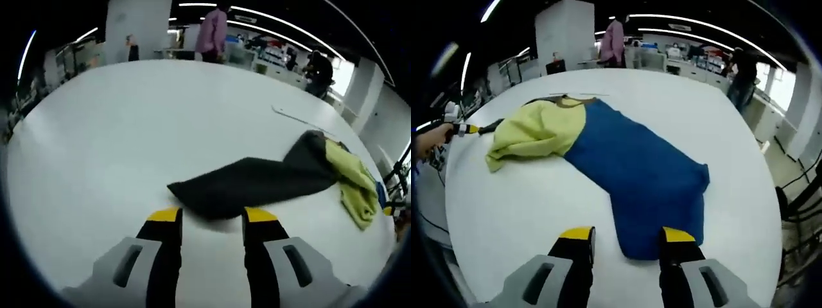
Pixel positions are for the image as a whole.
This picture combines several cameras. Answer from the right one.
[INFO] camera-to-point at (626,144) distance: 7.8 in
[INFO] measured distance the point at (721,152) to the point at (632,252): 8.4 in
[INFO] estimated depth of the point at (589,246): 2.9 in
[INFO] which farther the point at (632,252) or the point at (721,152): The point at (721,152)
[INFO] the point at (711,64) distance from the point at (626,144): 220.4 in
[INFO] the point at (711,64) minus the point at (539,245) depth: 118.9 in
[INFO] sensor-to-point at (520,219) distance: 4.6 in
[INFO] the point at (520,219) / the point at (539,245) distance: 1.7 in
